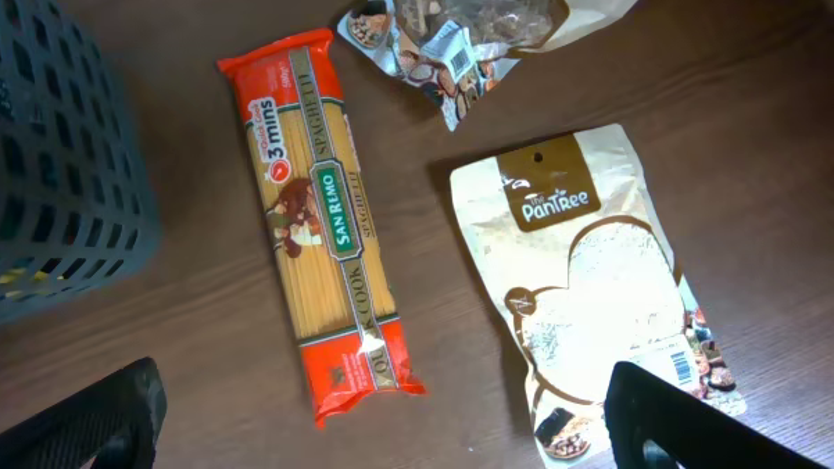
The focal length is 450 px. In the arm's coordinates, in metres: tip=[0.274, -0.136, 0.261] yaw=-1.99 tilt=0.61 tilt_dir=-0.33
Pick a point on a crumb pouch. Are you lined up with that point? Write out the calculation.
Crumb pouch: pixel (598, 275)
Going straight down, the gripper lands at: (409, 322)
Error right in the image ≈ 0.145 m
Error up in the image ≈ 0.036 m
Image right, in the arm's axes = (cos(yaw), sin(yaw)) = (cos(-1.99), sin(-1.99)) = (-0.407, -0.913)
Image up, in the arm's axes = (-sin(yaw), cos(yaw)) = (0.913, -0.407)
Move = error right * image right + error up * image up = 0.145 * (-0.407, -0.913) + 0.036 * (0.913, -0.407) = (-0.026, -0.147) m
Goal = tip + move = (0.274, -0.136) + (-0.026, -0.147) = (0.248, -0.283) m
Length of the move = sqrt((-0.026)^2 + (-0.147)^2) = 0.149 m
Lined up (within 0.02 m)? 0.149 >= 0.02, so no
